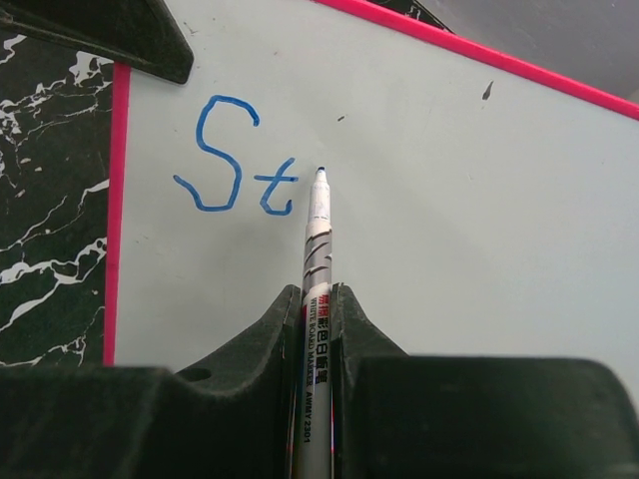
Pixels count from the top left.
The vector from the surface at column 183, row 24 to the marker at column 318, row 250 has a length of 9.7 cm.
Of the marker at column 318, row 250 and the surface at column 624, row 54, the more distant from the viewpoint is the surface at column 624, row 54.
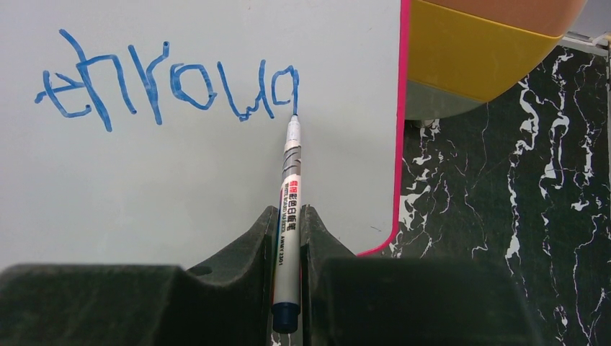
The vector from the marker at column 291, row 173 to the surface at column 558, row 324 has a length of 34.9 cm.
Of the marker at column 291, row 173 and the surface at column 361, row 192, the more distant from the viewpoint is the surface at column 361, row 192.
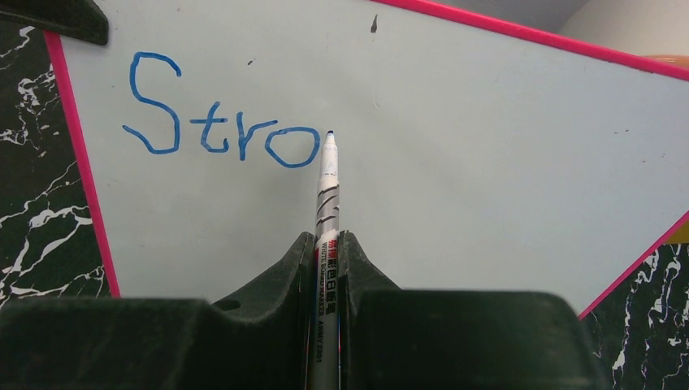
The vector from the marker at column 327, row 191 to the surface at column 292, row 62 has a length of 6.9 cm.
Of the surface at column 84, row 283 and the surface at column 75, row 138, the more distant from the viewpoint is the surface at column 84, row 283.
